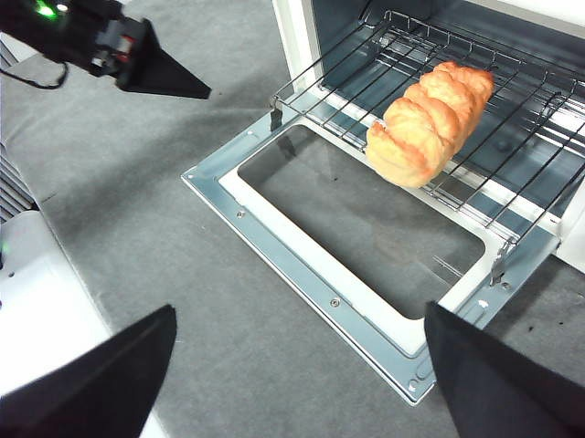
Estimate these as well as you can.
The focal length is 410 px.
Tell which is farther away: pixel (x=480, y=391) or the white base block at (x=37, y=302). Reply in plain English. -> Comparing pixel (x=480, y=391) with the white base block at (x=37, y=302), the object at greater depth is the white base block at (x=37, y=302).
From this vantage point, how far off is pixel (x=284, y=128) in millimetres? Reply in plain English. -> Pixel (x=284, y=128) sits 428 millimetres from the camera.
Quick check: how far is the white base block at (x=37, y=302) from pixel (x=175, y=134) in millimetres? Reply in plain English. -> distance from the white base block at (x=37, y=302) to pixel (x=175, y=134) is roughly 236 millimetres
If I'm looking through this camera, how far away is pixel (x=175, y=134) in millimetres? Reply in plain English. -> In camera coordinates, pixel (x=175, y=134) has a depth of 507 millimetres.
